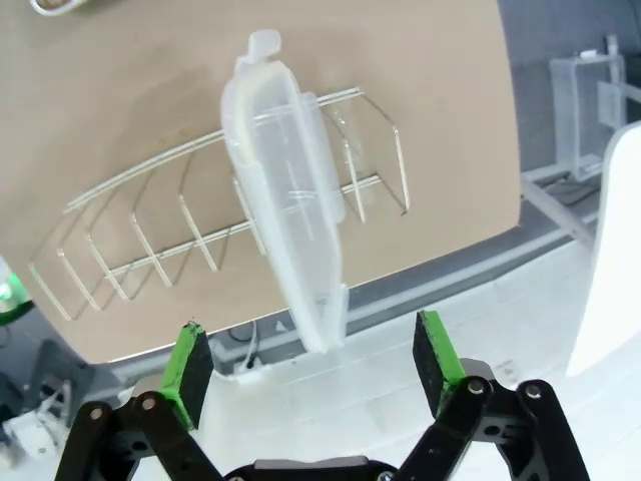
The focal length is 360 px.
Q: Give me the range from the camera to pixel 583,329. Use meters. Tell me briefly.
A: Somewhere near 0.574 m.
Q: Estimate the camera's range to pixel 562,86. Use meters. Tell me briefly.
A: Close to 1.156 m.
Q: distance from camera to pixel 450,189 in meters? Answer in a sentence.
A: It's about 0.363 m away.
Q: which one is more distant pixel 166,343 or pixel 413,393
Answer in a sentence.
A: Pixel 413,393 is farther.
